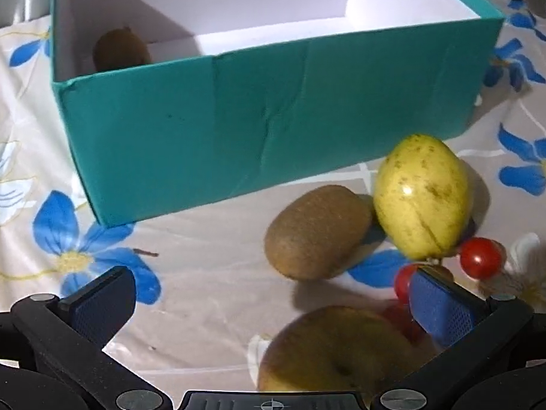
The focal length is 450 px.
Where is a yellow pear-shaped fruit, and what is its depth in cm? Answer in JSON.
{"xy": [424, 190], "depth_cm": 23.1}
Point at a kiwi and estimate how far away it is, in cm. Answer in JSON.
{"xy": [118, 49], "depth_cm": 34.5}
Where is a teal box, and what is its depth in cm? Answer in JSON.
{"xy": [304, 47], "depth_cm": 21.9}
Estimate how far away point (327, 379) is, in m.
0.153
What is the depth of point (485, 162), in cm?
31.8
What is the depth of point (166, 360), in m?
0.207
